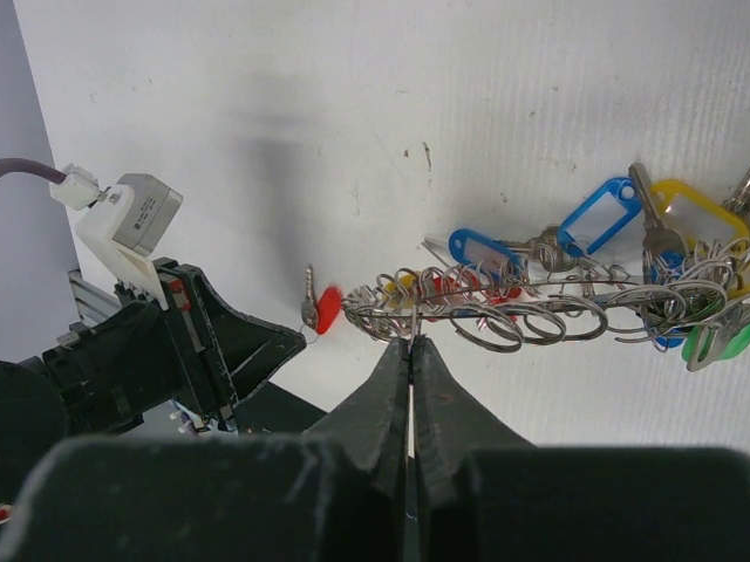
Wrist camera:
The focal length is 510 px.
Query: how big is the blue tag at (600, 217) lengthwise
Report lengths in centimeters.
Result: 5
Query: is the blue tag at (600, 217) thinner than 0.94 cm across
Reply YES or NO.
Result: NO
